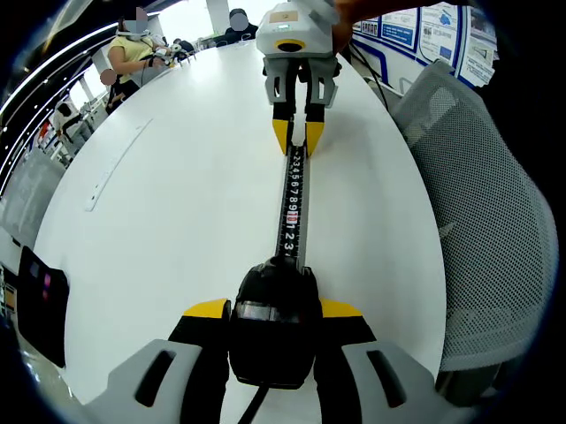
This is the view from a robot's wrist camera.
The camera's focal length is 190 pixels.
i need the depth for the black tape measure case at (275, 331)
7.7 centimeters.
Of pixel (210, 108) and the blade at (291, 208), which is a longer way from the camera?
Pixel (210, 108).
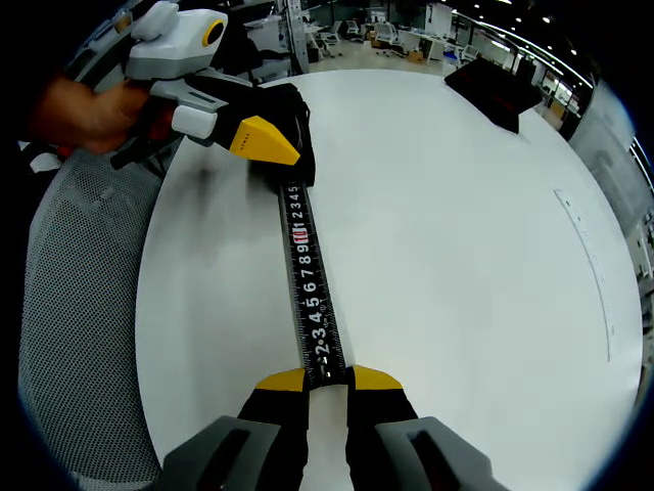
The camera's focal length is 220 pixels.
i need the depth for the numbered blade at (307, 276)
13.1 centimeters.
Of pixel (351, 222) and pixel (414, 285), which is a longer way from the camera?
Pixel (351, 222).
